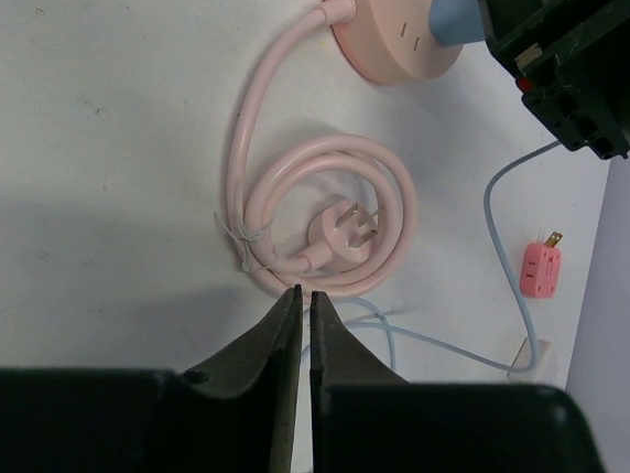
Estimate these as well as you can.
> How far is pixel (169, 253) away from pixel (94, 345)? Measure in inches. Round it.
2 in
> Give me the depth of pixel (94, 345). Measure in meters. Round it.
0.17 m
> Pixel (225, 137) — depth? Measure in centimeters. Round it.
19 cm
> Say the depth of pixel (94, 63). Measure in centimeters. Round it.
15 cm
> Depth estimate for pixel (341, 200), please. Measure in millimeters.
244 mm
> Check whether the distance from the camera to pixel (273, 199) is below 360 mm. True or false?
true
